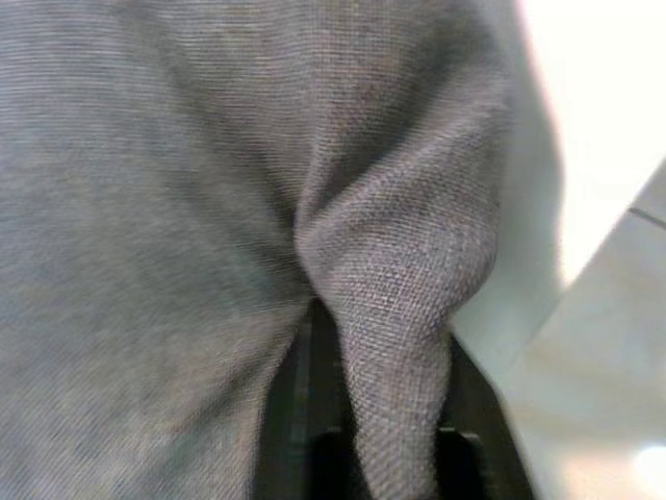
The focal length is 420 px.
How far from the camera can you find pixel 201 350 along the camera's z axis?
92mm

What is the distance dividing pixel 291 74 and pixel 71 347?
74 millimetres

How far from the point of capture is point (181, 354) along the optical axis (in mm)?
92

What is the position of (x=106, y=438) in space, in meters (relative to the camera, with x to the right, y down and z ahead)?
(-0.048, 0.041, 0.089)

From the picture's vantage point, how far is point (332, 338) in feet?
0.239

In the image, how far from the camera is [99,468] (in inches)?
3.48

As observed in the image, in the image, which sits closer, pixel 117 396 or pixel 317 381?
pixel 317 381

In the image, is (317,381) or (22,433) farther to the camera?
(22,433)

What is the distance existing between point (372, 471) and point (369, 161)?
0.164 feet

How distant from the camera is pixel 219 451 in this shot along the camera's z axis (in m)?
0.085

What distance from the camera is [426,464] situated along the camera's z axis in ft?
0.202

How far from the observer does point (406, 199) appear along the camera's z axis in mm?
69

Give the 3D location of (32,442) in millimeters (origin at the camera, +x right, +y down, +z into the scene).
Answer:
(-64, 42, 90)

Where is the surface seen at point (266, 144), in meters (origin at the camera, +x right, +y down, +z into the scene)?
(-0.013, -0.020, 0.084)

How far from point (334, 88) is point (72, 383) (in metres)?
0.082

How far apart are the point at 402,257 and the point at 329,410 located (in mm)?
26

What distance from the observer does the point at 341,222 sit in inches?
2.83

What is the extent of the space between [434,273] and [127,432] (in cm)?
7.2

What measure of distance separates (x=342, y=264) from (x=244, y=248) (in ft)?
0.093

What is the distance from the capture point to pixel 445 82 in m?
0.072
